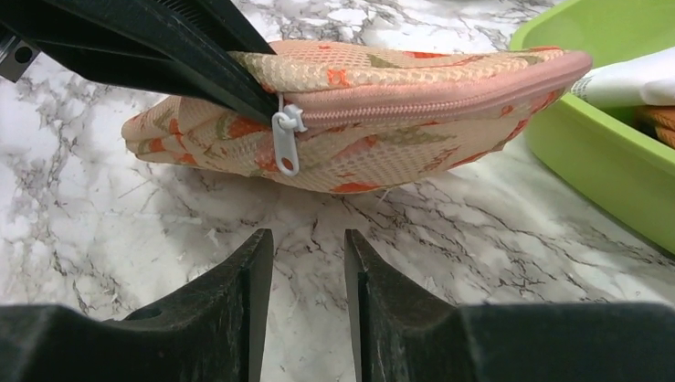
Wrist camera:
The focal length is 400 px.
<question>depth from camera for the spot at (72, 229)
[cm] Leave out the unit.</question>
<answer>31.0</answer>
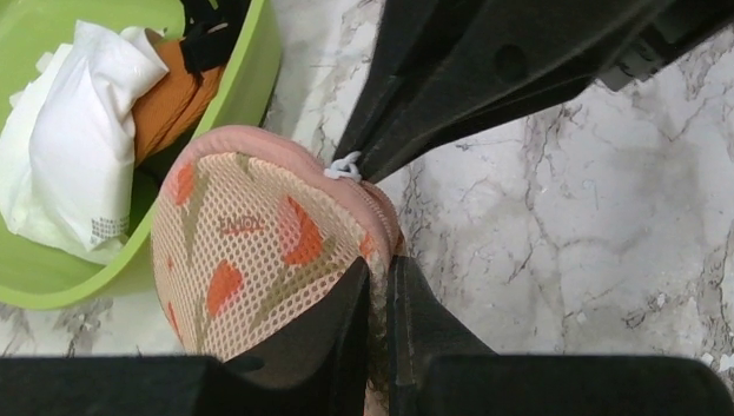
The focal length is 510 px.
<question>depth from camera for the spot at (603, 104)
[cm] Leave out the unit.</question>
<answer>32.3</answer>
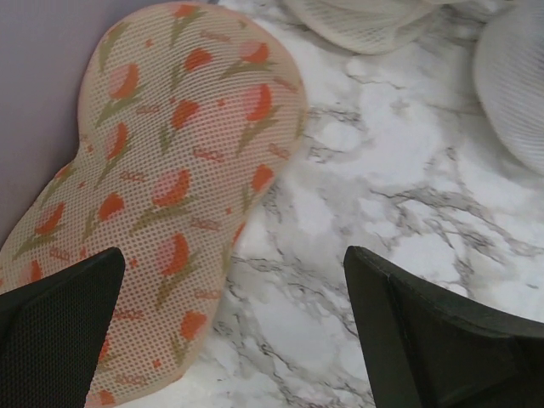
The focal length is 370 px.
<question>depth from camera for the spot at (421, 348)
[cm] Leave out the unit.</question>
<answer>8.6</answer>
